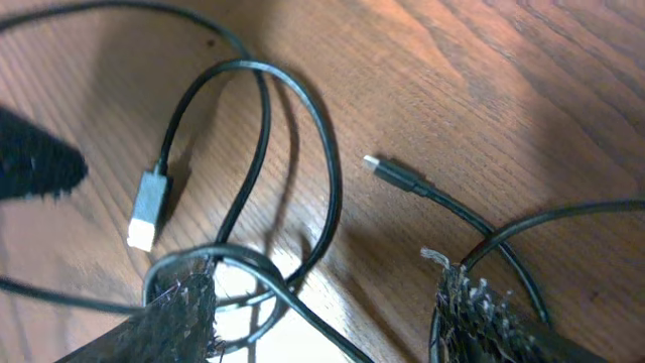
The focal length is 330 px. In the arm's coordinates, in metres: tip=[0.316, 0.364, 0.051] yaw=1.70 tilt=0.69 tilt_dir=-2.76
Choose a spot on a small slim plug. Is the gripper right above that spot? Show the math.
Small slim plug: pixel (388, 173)
Where the gripper would land: (344, 285)
Offset right in the image ≈ 0.022 m
Offset up in the image ≈ 0.050 m
Image right, in the arm's axes = (cos(yaw), sin(yaw)) = (cos(1.70), sin(1.70)) = (-0.129, 0.992)
Image up, in the arm's axes = (-sin(yaw), cos(yaw)) = (-0.992, -0.129)
Move = offset right * image right + offset up * image up = 0.022 * (-0.129, 0.992) + 0.050 * (-0.992, -0.129) = (-0.052, 0.015) m
Target = tip + move = (0.316, 0.364) + (-0.052, 0.015) = (0.264, 0.379) m
Length of the move = sqrt((-0.052)^2 + 0.015^2) = 0.054 m
Lined up (within 0.02 m)? 0.054 >= 0.02, so no
